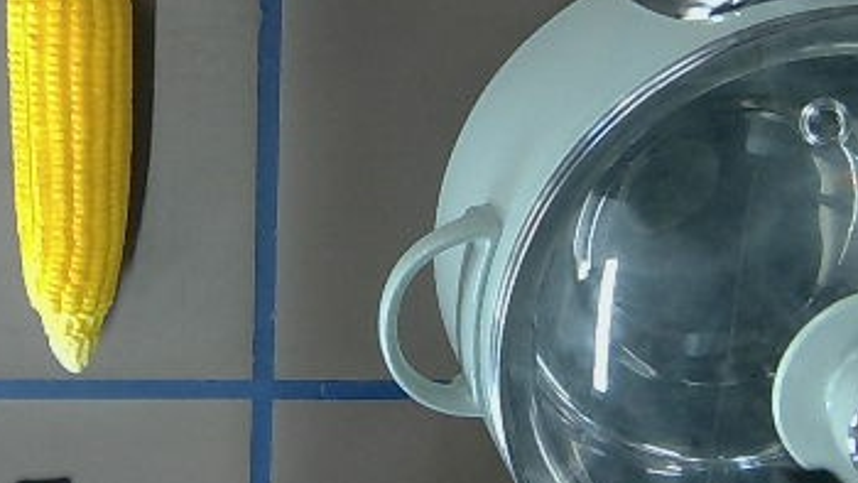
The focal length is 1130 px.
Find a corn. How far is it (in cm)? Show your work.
Position in the image: (69, 8)
Endpoints: (13, 161), (128, 161)
Apparent size = 128 − 13 = 115 px
Real size ≈ 4.6 cm
Depth = focal length × real size ÷ apparent size = 1130 × 4.6 ÷ 115 = 45.2 cm
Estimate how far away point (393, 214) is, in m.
0.514
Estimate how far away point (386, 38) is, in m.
0.494
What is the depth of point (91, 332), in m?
0.493
